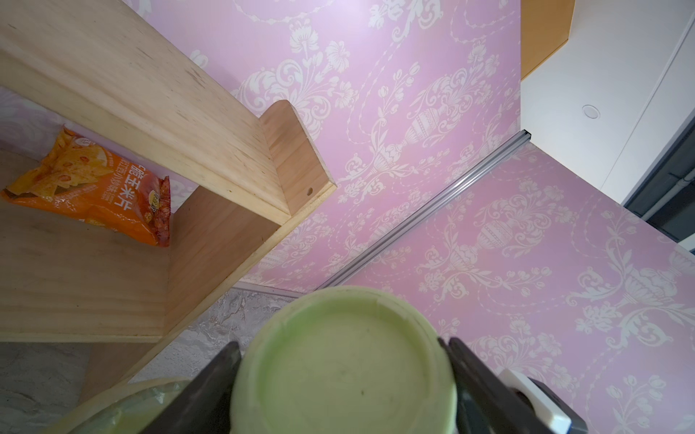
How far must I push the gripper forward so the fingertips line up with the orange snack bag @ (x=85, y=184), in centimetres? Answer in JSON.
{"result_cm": 19.9}

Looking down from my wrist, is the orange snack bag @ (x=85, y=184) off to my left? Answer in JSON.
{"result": true}

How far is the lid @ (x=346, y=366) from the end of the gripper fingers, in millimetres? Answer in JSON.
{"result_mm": 5}

